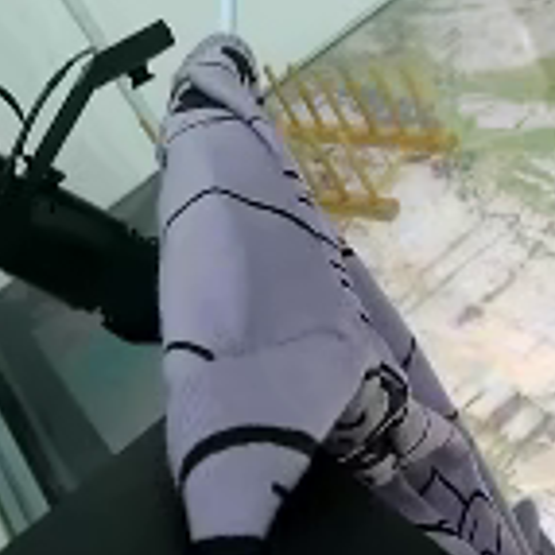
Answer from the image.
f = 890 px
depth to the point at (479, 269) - 74.2 cm
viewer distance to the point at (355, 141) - 99.5 cm
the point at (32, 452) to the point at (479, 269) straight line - 43.3 cm
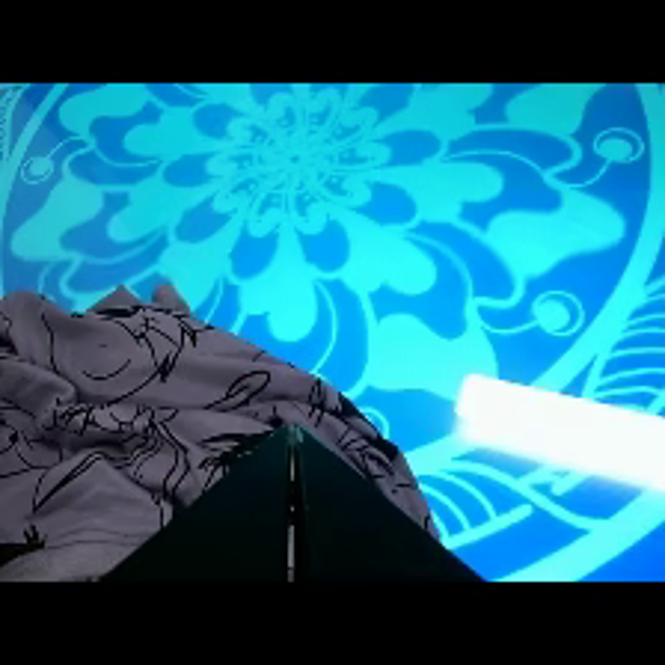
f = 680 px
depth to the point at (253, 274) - 59.3 cm
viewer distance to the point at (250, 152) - 66.2 cm
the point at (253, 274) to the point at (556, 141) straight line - 28.4 cm
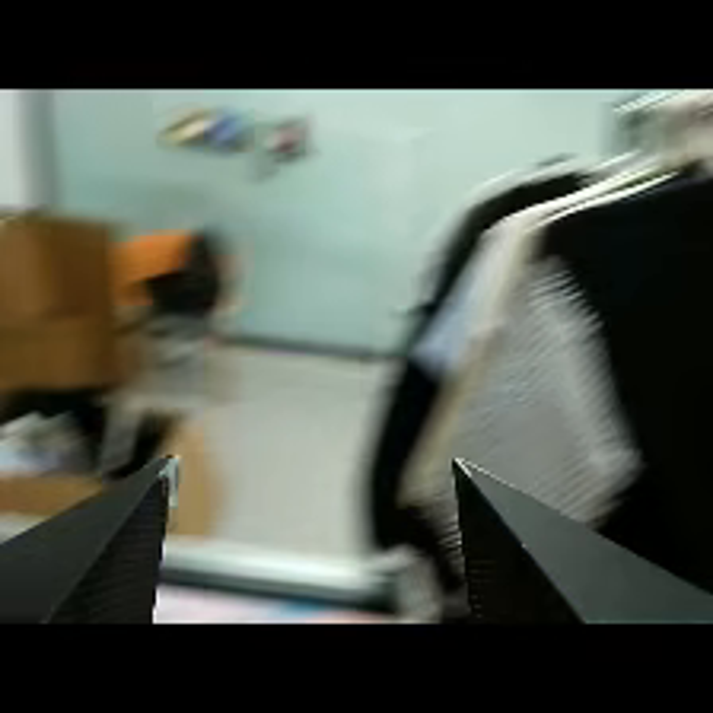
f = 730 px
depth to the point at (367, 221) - 428.0 cm
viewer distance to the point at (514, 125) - 408.1 cm
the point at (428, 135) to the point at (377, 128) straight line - 29.0 cm
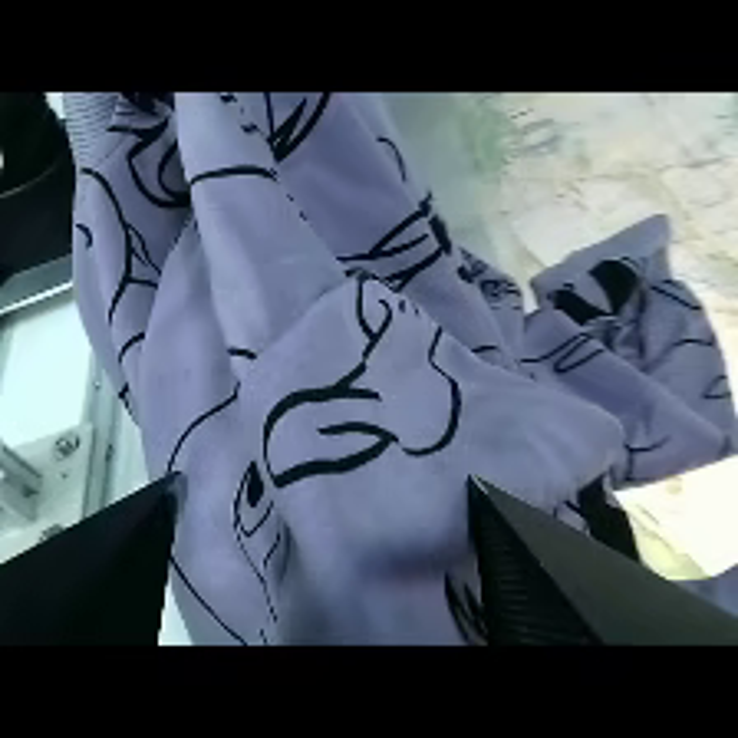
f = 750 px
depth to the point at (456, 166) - 55.6 cm
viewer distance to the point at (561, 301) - 41.3 cm
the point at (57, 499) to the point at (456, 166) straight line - 37.0 cm
